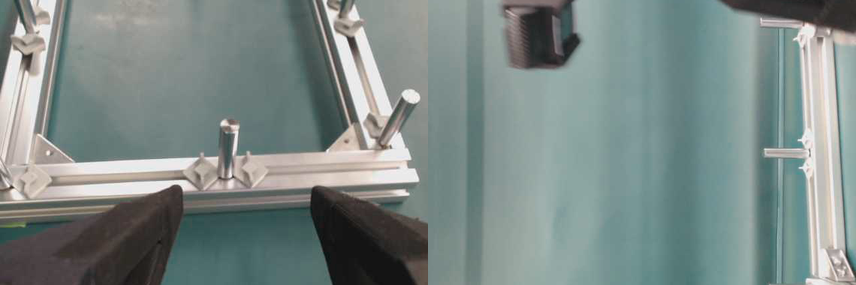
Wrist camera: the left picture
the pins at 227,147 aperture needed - 11 mm
